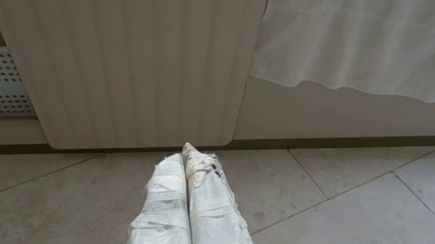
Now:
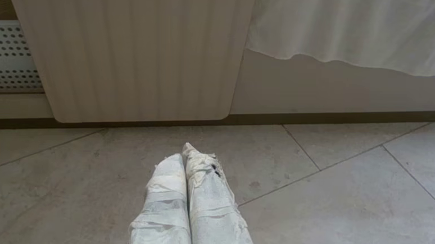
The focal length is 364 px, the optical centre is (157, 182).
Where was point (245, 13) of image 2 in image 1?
[249, 41]
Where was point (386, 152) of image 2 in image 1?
[398, 179]
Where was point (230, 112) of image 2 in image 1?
[234, 137]
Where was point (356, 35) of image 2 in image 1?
[367, 62]
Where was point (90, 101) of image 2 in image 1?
[86, 128]
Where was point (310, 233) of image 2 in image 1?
out of view
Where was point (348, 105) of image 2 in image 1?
[357, 130]
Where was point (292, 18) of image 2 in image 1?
[299, 45]
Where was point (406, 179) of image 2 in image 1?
[419, 208]
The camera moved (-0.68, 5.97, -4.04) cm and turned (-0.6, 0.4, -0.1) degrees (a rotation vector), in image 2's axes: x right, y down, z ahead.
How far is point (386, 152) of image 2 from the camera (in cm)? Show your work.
Match in image 1: (398, 179)
Lens distortion: small
Without the rotation = (398, 179) rotated by (0.6, -0.4, 0.1) degrees = (394, 176)
Disparity in y = 176 − 152 = 24 px
Pixels from centre = 176 − 182 = -6 px
Depth = (focal length × move down − pixels from centre × move ahead) / disparity = (364 × 5.97 − (-6) × (-4.04)) / 24 = (2173.08 − 24.24) / 24 = 2148.84 / 24 = 89.5 cm
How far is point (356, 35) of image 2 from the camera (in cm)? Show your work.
Match in image 1: (367, 62)
Lens distortion: small
Without the rotation = (367, 62) rotated by (0.6, -0.4, 0.1) degrees = (365, 59)
Disparity in y = 59 − 35 = 24 px
Pixels from centre = 59 − 182 = -123 px
Depth = (focal length × move down − pixels from centre × move ahead) / disparity = (364 × 5.97 − (-123) × (-4.04)) / 24 = (2173.08 − 496.92) / 24 = 1676.16 / 24 = 69.8 cm
